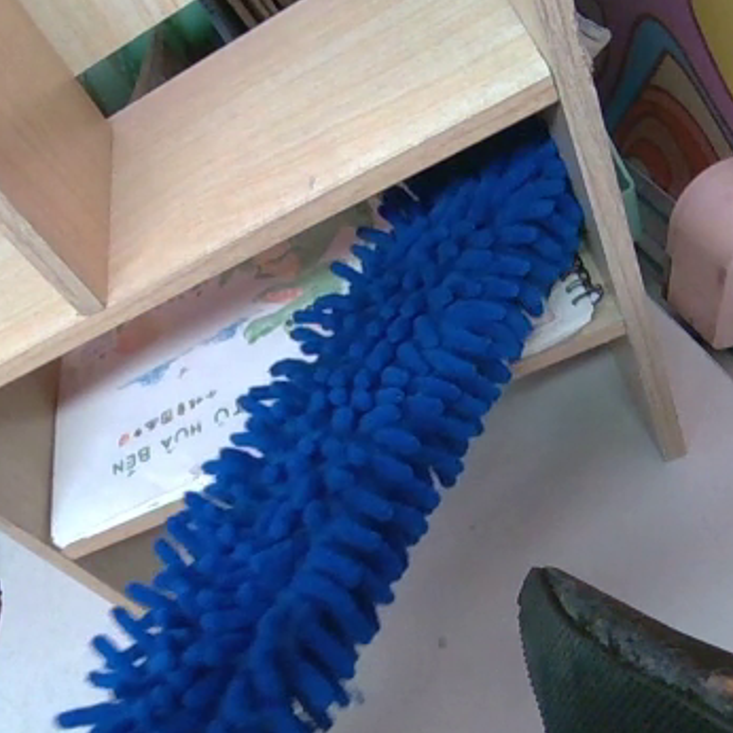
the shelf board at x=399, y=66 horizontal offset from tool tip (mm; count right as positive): 50
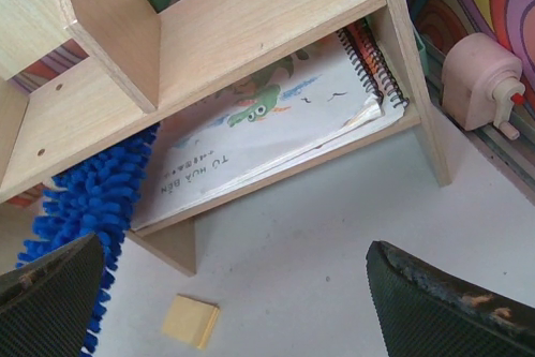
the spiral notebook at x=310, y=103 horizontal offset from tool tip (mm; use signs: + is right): 68
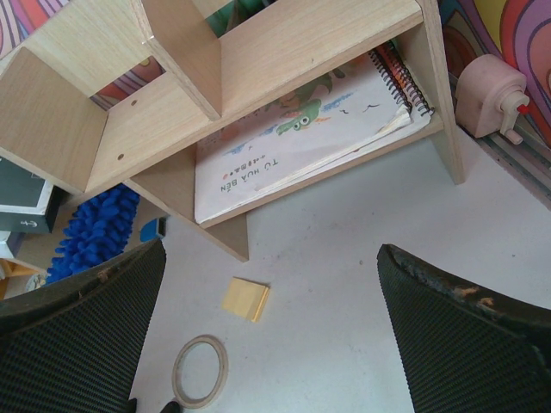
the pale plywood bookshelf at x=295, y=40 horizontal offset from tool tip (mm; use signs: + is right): 19
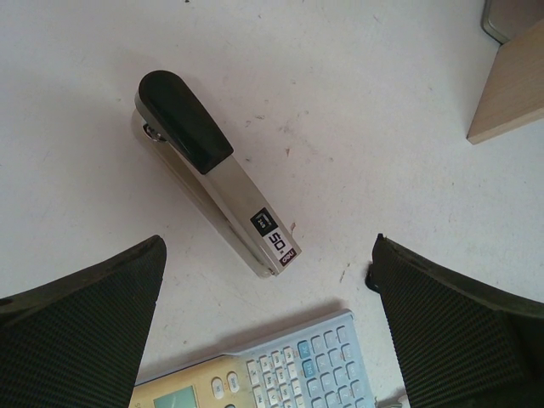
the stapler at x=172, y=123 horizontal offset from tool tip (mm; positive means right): -54
